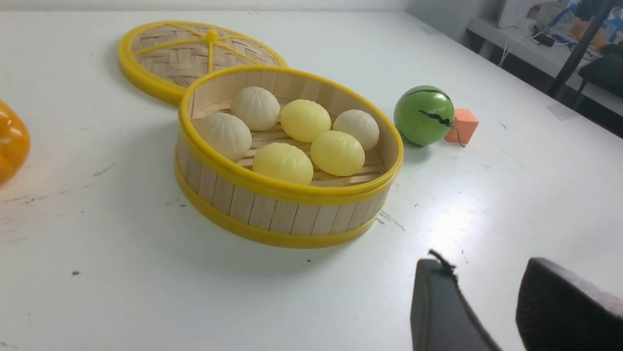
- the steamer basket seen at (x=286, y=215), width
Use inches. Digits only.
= 7.5
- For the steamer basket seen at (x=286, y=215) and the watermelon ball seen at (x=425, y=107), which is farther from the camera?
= watermelon ball
